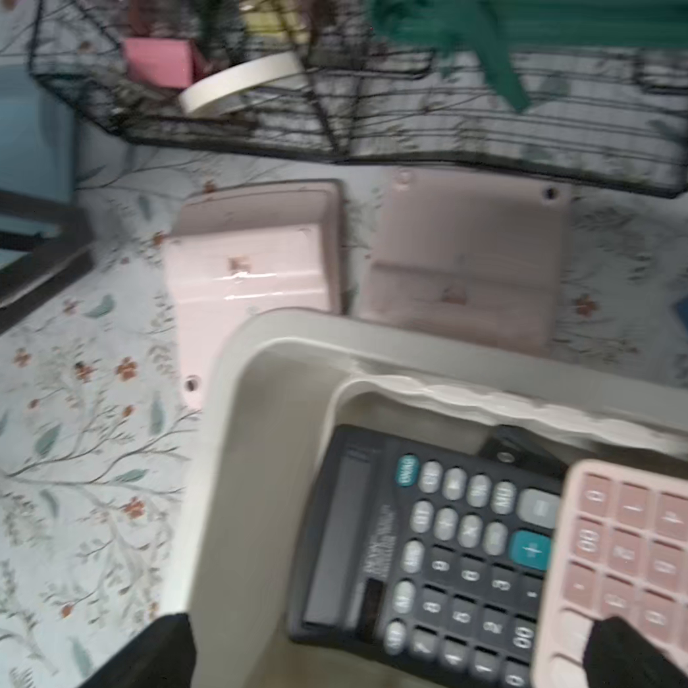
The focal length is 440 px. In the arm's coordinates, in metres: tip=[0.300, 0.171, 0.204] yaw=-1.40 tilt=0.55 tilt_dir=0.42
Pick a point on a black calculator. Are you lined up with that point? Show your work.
Black calculator: pixel (428, 525)
Going straight down, the gripper lands at: (437, 502)
Offset right in the picture ≈ -0.005 m
Offset up in the picture ≈ -0.011 m
Picture right, in the arm's axes = (cos(yaw), sin(yaw)) = (cos(-1.40), sin(-1.40)) = (0.170, -0.985)
Picture up, in the arm's axes = (-sin(yaw), cos(yaw)) = (0.985, 0.170)
Move = offset right × picture right + offset up × picture up = -0.005 × (0.170, -0.985) + (-0.011) × (0.985, 0.170) = (-0.012, 0.003) m
Target = tip + move = (0.300, 0.171) + (-0.012, 0.003) = (0.288, 0.174) m
Distance to move = √((-0.012)² + 0.003²) = 0.012 m
Lined up (within 0.02 m)? 0.012 < 0.02, so yes
